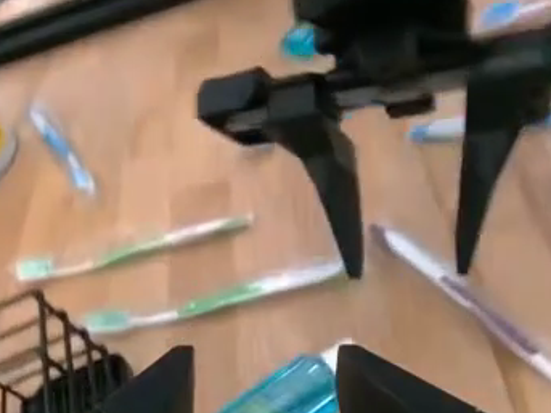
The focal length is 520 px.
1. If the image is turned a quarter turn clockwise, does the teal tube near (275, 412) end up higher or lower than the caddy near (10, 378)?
lower
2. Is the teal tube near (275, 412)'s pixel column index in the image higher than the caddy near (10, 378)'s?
yes
